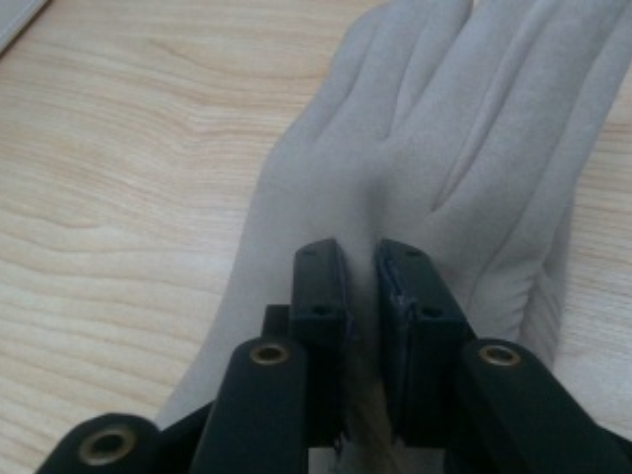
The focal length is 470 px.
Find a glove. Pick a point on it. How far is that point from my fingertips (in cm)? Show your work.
Where the fingertips would meet: at (347, 288), depth ≈ 11.2 cm
Glove: at (431, 155), depth ≈ 10.0 cm
Forward = object depth - fingertip depth = 10.0 - 11.2 = -1.2 cm
Right of the fingertips ≈ 1.7 cm
Down from the fingertips ≈ -2.9 cm
Total distance = sqrt(forward^2 + right^2 + down^2) = sqrt((-1.2)^2 + 1.7^2 + (-2.9)^2) = 3.6 cm
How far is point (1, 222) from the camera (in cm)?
17.6
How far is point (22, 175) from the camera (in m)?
0.186
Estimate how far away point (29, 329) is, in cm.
15.2
